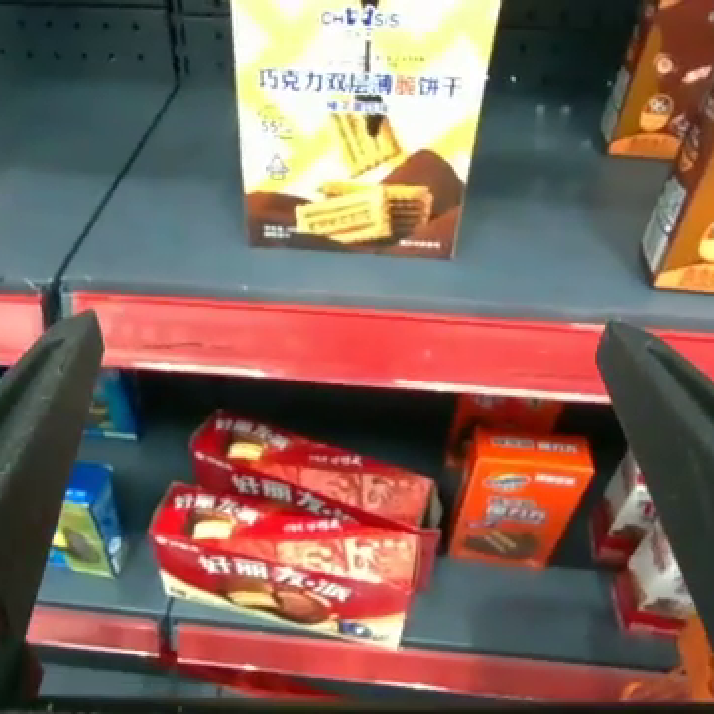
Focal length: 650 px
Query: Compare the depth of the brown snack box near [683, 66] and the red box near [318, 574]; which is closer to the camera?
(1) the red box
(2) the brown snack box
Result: 2
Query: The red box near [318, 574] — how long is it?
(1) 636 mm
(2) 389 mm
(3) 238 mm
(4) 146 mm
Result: 3
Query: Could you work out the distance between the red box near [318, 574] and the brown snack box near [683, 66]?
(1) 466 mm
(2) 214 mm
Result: 1
